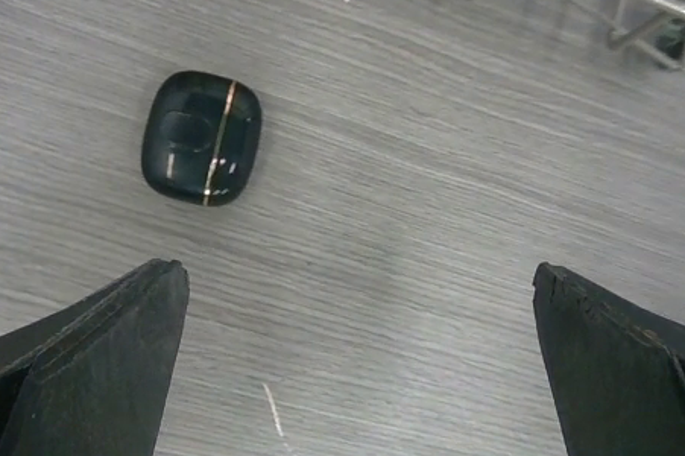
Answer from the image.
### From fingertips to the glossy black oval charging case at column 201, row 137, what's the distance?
0.113 m

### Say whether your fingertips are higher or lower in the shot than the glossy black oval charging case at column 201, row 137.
lower

